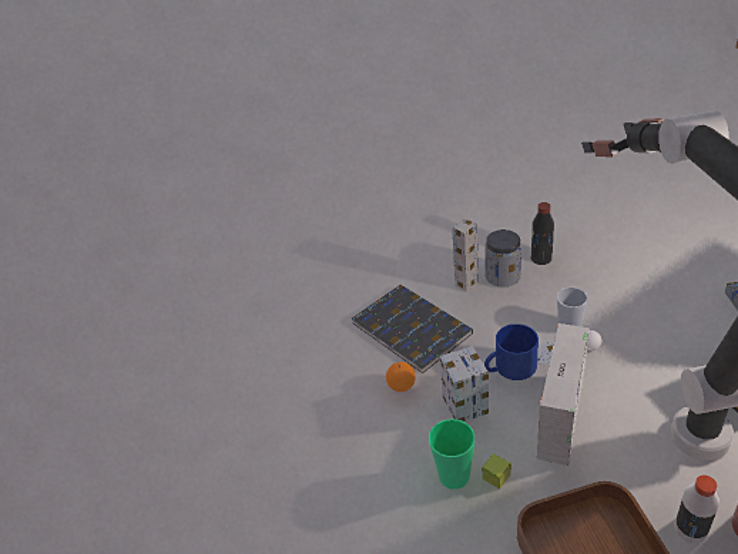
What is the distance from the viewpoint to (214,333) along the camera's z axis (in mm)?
1636

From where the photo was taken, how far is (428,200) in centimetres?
195.7

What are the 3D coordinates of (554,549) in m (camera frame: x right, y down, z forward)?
(0.306, 0.448, 1.131)

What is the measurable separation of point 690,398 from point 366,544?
0.610 metres

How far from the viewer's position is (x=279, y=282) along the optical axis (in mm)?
1752

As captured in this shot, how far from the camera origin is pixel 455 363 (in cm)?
130.8

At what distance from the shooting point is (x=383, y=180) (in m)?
2.064

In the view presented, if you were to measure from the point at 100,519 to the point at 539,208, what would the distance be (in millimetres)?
1118

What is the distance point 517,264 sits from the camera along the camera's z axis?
1601 millimetres

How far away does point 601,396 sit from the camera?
1.358 metres

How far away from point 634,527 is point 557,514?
125 millimetres

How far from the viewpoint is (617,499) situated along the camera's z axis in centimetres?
118.2

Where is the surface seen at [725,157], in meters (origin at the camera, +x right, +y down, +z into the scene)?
(0.539, -0.181, 1.029)

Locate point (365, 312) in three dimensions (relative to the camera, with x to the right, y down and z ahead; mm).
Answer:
(-8, 83, 1608)

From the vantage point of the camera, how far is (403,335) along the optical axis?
60.45 inches
